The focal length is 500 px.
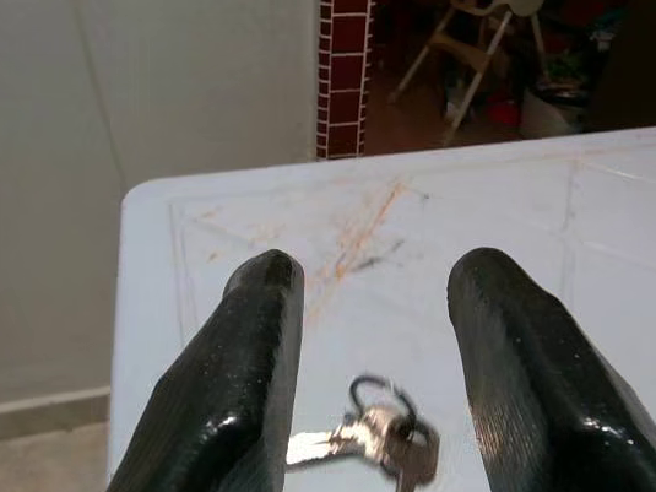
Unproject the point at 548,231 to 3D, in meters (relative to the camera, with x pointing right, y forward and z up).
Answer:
(0.132, 0.288, 0.009)

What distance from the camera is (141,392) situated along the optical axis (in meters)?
0.191

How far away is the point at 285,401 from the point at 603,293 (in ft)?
0.738

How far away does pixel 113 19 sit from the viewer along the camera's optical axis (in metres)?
0.613

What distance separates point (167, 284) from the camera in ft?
0.796

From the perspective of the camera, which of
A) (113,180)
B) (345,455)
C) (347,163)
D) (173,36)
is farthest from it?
(113,180)

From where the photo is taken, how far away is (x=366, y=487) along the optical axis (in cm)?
16.2

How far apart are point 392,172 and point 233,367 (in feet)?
0.948

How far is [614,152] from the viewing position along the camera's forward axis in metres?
0.374

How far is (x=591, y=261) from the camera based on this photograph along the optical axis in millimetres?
265

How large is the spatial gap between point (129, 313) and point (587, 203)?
282mm

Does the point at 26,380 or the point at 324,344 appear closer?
the point at 324,344

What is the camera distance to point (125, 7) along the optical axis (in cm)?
60.9

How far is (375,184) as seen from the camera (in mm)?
324

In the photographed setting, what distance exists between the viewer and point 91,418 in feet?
3.162

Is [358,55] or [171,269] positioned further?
[358,55]

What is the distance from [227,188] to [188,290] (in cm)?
9.8

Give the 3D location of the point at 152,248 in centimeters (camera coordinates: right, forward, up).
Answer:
(-9.3, 26.5, -0.1)

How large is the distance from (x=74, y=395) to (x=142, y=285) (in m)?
0.837

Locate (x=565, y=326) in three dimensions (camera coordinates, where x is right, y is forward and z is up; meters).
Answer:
(0.034, 0.068, -0.012)

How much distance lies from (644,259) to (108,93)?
0.645 m

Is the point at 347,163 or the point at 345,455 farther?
the point at 347,163

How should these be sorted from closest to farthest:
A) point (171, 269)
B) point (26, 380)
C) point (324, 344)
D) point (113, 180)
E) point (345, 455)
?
point (345, 455) < point (324, 344) < point (171, 269) < point (113, 180) < point (26, 380)
